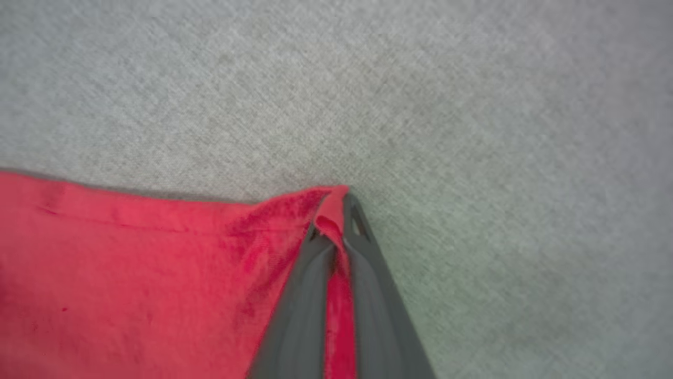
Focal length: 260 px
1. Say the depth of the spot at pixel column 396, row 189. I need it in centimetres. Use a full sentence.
The spot at pixel column 396, row 189 appears at a camera distance of 9.9 cm.
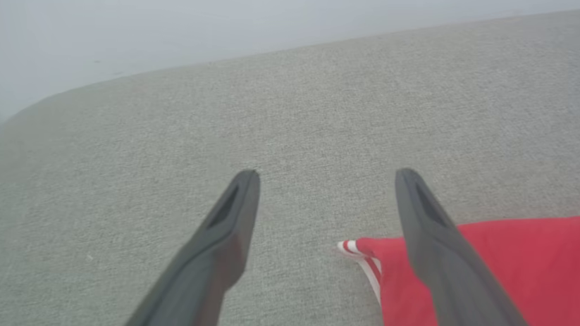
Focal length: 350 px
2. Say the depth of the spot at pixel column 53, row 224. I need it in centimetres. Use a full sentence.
The spot at pixel column 53, row 224 appears at a camera distance of 28.8 cm.
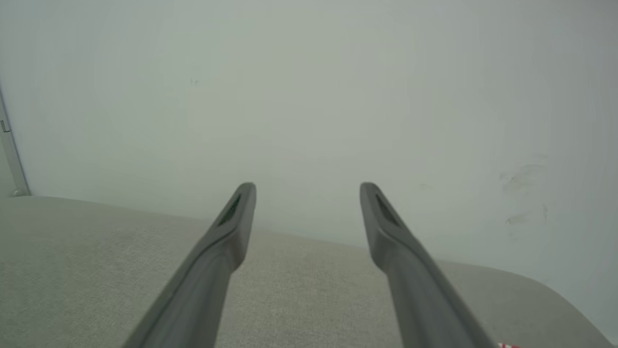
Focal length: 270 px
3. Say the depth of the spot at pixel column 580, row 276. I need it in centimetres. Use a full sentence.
The spot at pixel column 580, row 276 appears at a camera distance of 58.2 cm.
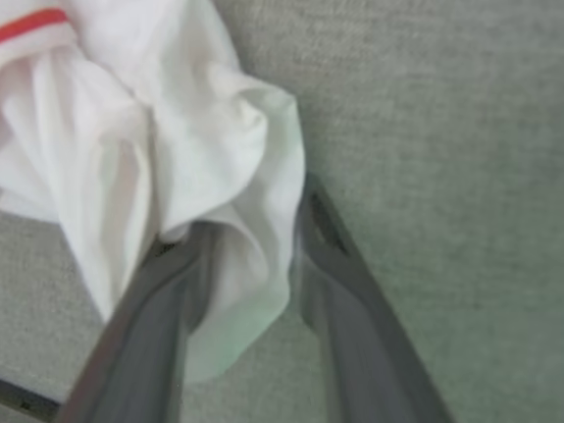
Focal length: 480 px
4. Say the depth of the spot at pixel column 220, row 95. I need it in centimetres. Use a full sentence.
The spot at pixel column 220, row 95 appears at a camera distance of 9.6 cm.
